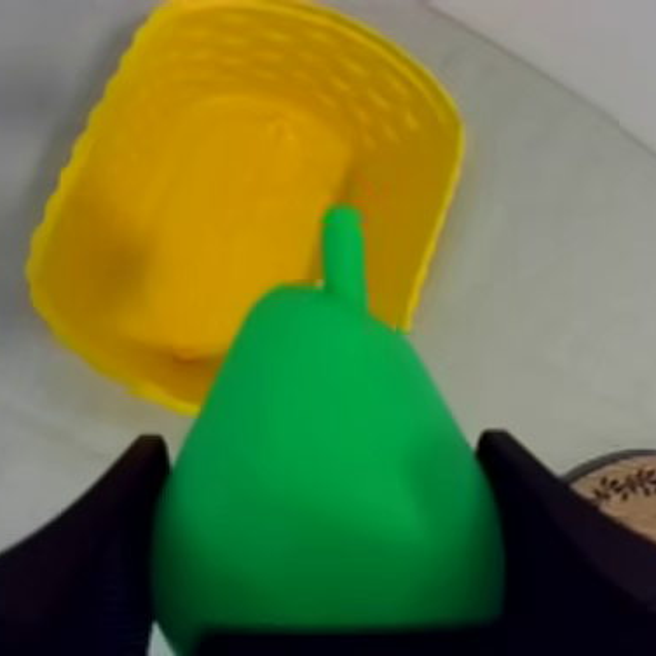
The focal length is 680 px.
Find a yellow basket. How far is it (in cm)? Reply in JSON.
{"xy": [273, 117], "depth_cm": 43.0}
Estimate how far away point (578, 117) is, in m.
0.493
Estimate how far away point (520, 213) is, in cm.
47.9
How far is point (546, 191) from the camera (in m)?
0.484
